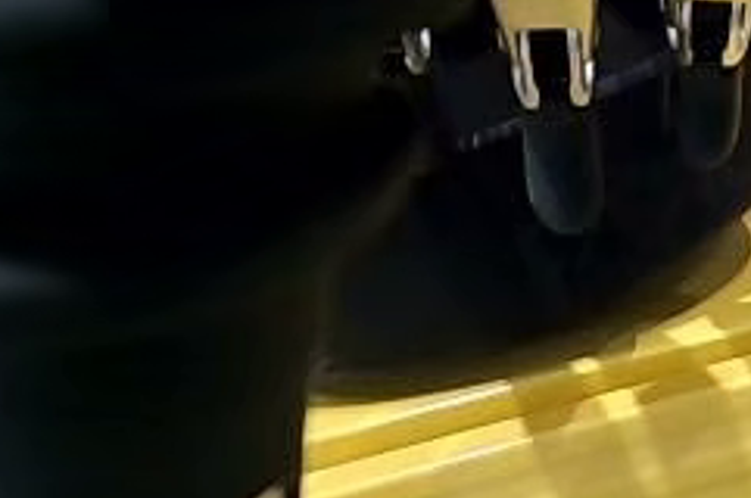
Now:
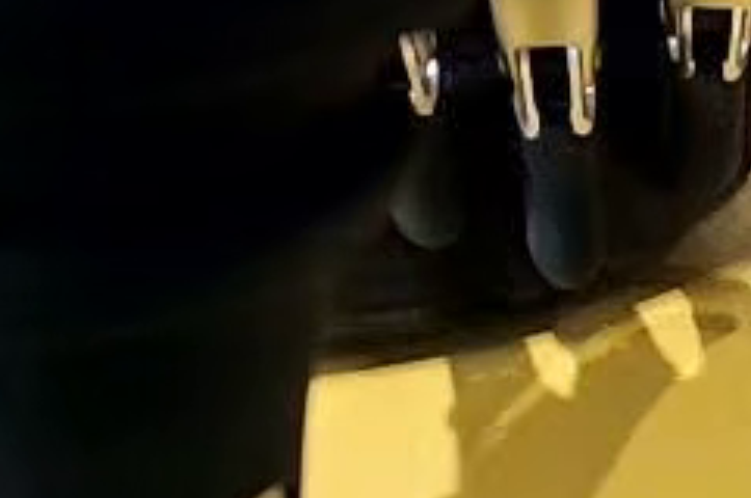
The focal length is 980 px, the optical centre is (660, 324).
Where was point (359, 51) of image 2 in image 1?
on the gripper
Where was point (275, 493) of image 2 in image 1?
on the gripper
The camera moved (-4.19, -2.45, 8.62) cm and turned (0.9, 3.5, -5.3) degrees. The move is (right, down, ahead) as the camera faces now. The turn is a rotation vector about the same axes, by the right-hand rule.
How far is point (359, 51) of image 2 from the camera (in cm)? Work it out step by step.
Same point in image 1: it moves with the camera, so can't triangulate
Estimated depth ≈ 5.5 cm
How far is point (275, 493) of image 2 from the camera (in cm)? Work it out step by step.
Same point in image 1: it moves with the camera, so can't triangulate
Estimated depth ≈ 6.7 cm
